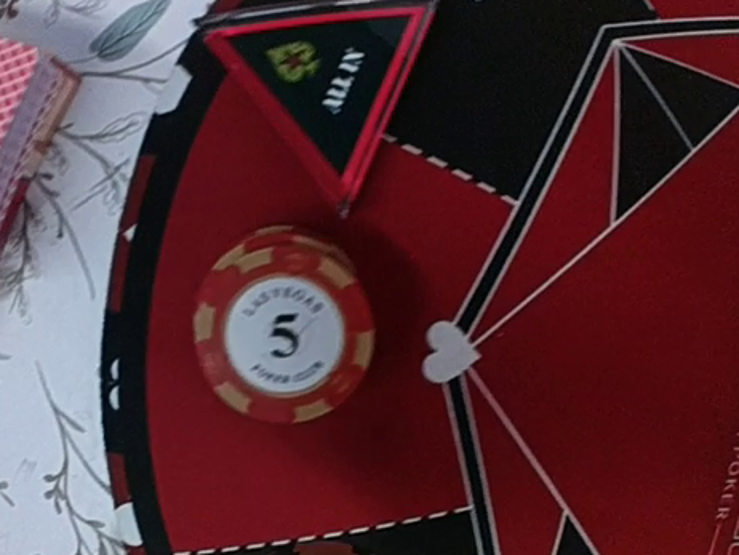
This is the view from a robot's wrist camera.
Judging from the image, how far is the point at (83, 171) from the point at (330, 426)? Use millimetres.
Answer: That's roughly 101 millimetres.
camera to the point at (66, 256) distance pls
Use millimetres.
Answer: The depth is 140 millimetres.
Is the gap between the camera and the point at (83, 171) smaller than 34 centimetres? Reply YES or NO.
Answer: YES.
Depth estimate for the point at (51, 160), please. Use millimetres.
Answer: The camera is 140 millimetres from the point at (51, 160).
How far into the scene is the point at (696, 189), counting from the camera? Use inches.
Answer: Somewhere near 6.0 inches.
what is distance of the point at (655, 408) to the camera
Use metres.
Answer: It's roughly 0.150 metres from the lens.
